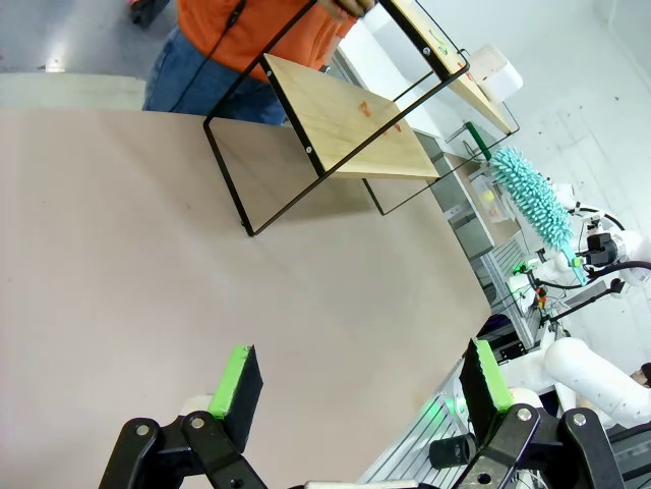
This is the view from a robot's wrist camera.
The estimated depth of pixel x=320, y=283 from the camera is 24 inches.
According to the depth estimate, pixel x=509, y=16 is 93 inches from the camera.
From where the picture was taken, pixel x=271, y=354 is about 18 inches away.
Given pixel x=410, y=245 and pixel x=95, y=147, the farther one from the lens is pixel x=410, y=245.
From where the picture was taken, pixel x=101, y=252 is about 14 inches away.
